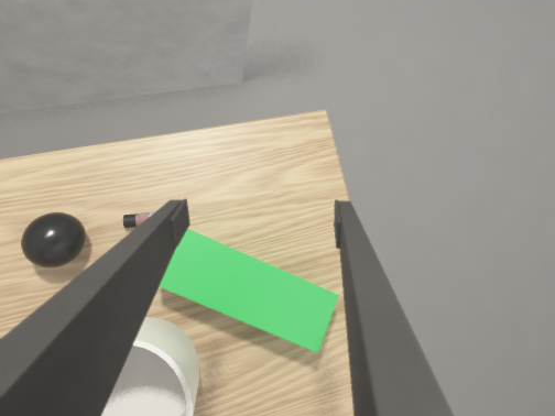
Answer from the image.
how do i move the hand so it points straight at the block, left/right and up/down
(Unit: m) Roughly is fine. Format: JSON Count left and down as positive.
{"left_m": 0.02, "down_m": 0.11}

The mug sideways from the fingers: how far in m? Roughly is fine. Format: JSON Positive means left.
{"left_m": 0.10}

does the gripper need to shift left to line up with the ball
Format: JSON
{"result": true}

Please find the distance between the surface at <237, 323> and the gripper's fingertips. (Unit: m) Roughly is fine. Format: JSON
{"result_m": 0.19}

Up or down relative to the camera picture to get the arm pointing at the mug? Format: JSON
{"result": "down"}

